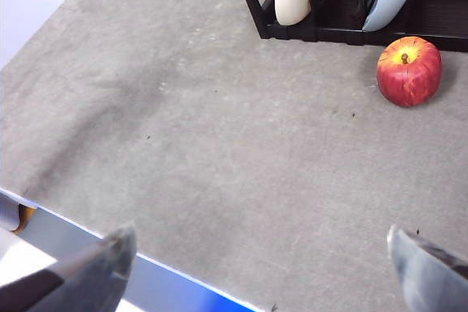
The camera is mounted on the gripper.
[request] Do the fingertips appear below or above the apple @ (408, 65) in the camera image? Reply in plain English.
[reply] In the camera image, the fingertips are below the apple @ (408, 65).
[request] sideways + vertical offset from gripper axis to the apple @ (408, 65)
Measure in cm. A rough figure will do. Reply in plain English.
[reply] To line the gripper up with the apple @ (408, 65) in its own frame, it should move 15 cm to the right and 3 cm up.
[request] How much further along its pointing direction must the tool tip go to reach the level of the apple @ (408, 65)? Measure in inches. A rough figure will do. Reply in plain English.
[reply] Depth-wise, along the approach, the apple @ (408, 65) lies in front of the fingers by 11 in.
